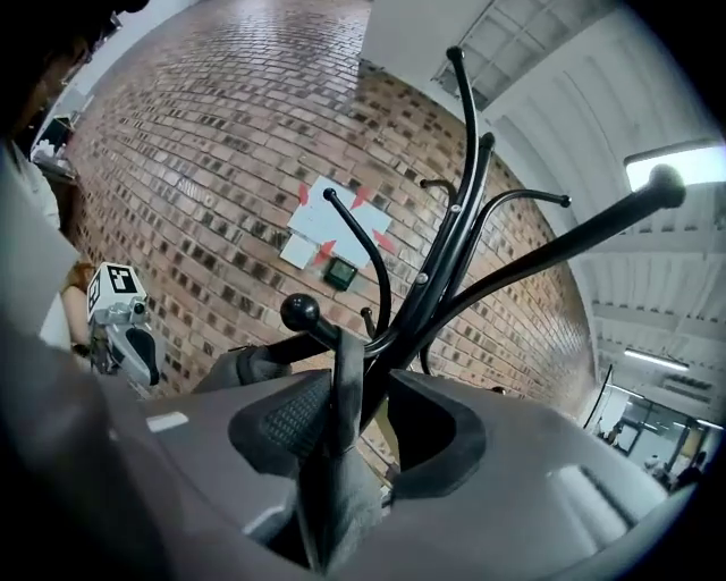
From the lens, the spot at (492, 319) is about 73.1 cm away.
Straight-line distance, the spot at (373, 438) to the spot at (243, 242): 99.4 cm.
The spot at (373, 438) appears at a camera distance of 65.4 cm.
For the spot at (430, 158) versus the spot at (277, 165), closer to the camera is the spot at (277, 165).
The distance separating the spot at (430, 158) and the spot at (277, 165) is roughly 62.9 cm.
